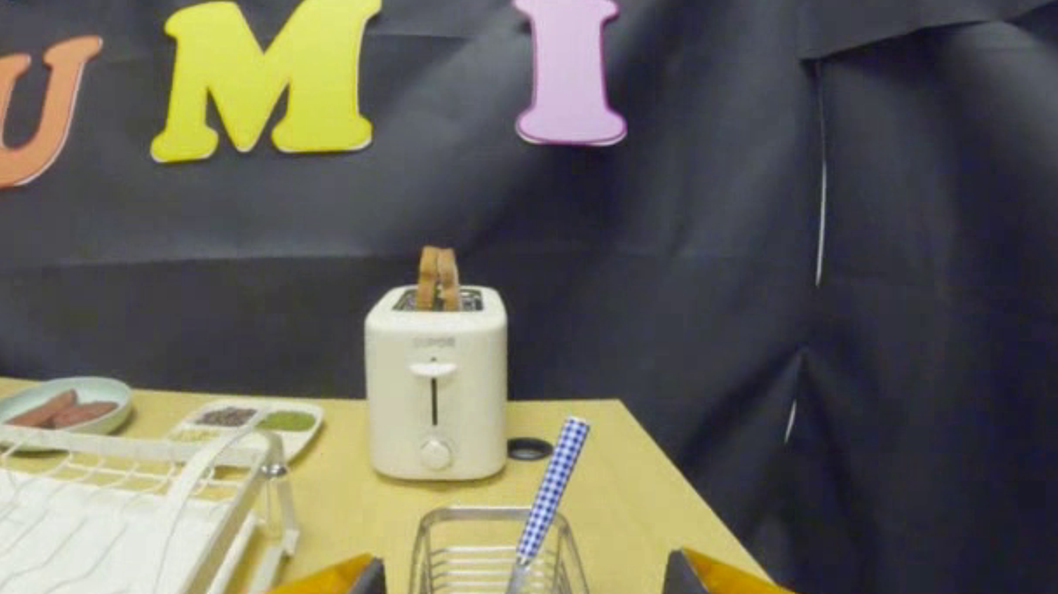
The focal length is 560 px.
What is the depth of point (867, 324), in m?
0.719
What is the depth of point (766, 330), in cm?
87.1
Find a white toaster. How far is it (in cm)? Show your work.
Position in the image: (434, 347)
Opposite edges: (366, 382), (506, 382)
Apparent span = 506 - 366 = 140 px
True span ≈ 11.8 cm
Distance from the camera = focal length * true span / apparent span = 560 * 11.8 / 140 = 47.2 cm
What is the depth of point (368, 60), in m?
0.690
